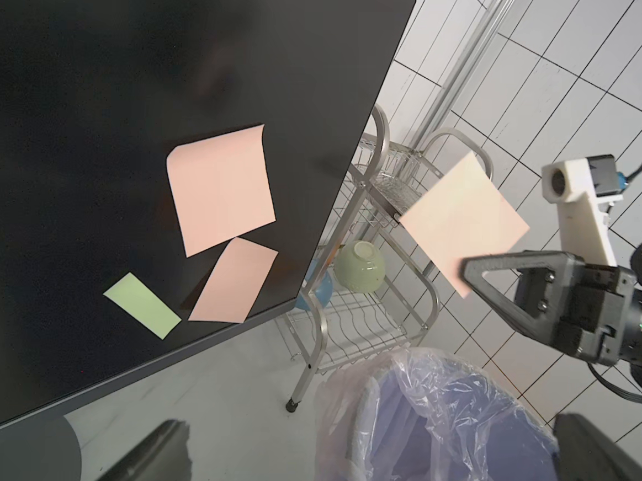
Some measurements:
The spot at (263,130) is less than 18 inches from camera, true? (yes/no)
Yes

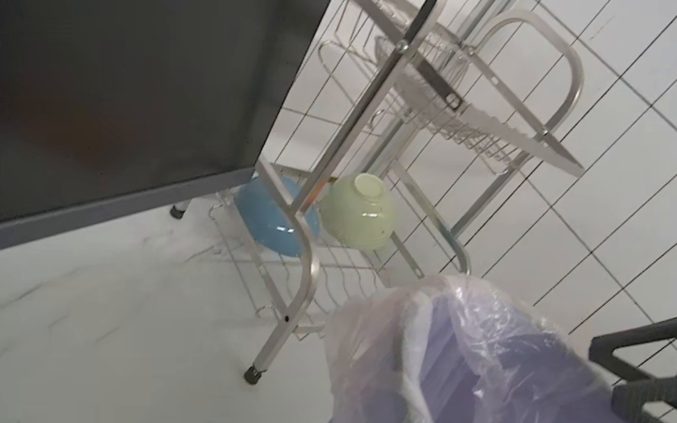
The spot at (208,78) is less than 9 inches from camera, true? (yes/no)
No

